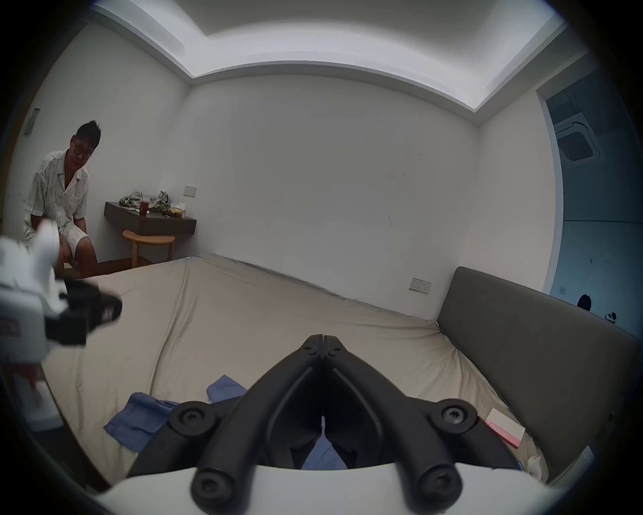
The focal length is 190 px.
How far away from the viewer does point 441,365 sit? 29 in
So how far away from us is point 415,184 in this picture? 50 in
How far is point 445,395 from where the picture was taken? 20 in
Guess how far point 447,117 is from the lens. 45 in
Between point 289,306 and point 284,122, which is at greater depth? Point 284,122
